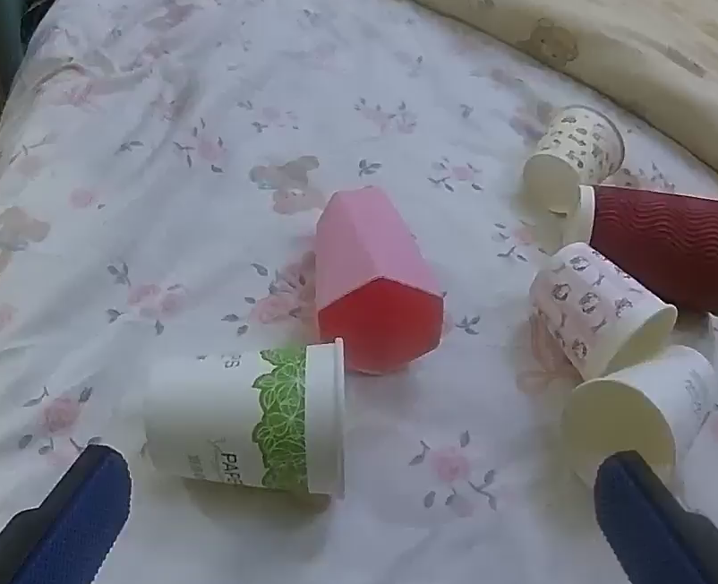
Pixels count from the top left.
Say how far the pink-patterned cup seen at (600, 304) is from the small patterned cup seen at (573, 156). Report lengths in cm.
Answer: 15 centimeters.
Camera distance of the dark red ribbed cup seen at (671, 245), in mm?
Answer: 319 millimeters.
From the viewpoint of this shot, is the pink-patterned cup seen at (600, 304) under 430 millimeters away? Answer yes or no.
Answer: Yes.
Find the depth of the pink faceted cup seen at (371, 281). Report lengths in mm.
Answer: 251 millimeters.
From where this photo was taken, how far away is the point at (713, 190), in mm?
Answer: 441 millimeters.
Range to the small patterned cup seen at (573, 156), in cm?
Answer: 37 centimeters.
